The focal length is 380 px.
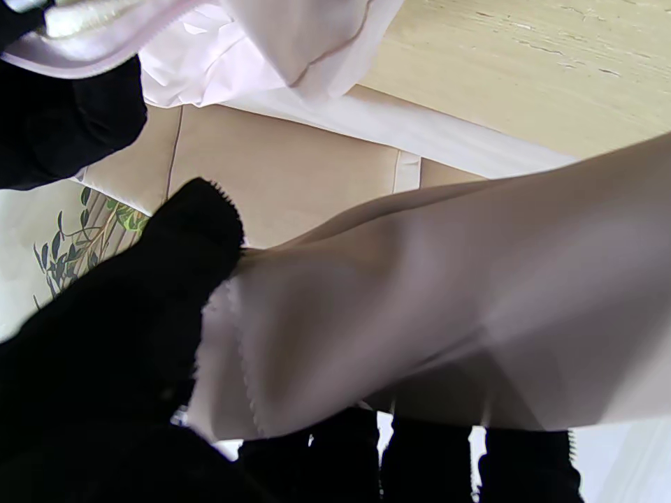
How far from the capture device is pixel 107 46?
0.112 m

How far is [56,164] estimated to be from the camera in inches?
5.54

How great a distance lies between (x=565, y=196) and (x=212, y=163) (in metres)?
0.576

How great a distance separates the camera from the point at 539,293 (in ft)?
0.297

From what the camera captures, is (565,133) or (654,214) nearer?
(654,214)

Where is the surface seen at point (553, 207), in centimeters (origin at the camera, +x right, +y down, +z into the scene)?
(5.2, -1.0, 9.0)

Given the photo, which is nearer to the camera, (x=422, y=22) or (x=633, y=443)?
(x=422, y=22)

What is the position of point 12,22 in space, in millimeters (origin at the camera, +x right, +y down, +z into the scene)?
(-91, -65, 108)

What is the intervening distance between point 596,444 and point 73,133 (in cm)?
56.1

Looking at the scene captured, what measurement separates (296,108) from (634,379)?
53.7 cm

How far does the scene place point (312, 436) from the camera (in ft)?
0.338

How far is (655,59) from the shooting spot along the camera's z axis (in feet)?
0.738

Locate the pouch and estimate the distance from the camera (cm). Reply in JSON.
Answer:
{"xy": [503, 308], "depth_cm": 9.3}

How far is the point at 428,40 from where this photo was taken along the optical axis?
1.072 feet

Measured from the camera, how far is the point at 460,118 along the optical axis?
0.479 meters

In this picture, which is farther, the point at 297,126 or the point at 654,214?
the point at 297,126

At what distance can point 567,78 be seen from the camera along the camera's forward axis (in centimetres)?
28.8

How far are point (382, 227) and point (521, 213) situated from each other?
0.034 metres
